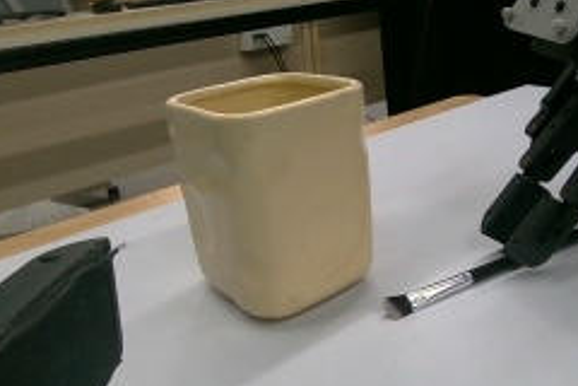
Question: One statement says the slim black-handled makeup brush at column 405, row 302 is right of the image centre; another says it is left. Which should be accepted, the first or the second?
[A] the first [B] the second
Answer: [A]

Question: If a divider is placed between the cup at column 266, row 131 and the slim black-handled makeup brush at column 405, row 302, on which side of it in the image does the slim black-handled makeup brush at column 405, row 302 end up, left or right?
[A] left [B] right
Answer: [B]

